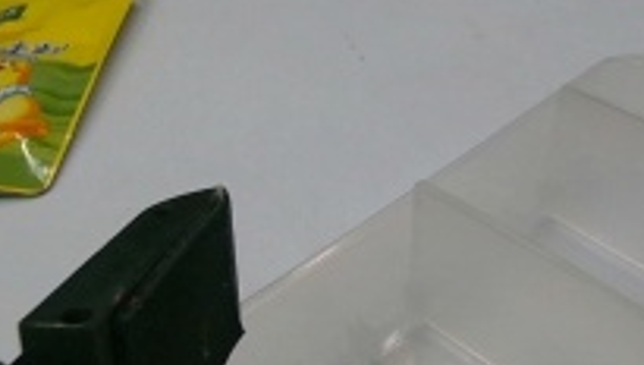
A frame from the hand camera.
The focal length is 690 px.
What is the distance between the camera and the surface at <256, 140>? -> 33.4 centimetres.
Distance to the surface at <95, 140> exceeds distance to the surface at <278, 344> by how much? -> 15.3 centimetres.
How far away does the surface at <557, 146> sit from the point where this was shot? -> 24.6 centimetres.
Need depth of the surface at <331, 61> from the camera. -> 38.6 centimetres.
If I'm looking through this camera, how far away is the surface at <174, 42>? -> 42.0 centimetres.
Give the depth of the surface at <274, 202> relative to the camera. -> 29.7 centimetres.
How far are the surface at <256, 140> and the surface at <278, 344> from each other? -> 15.5 centimetres.
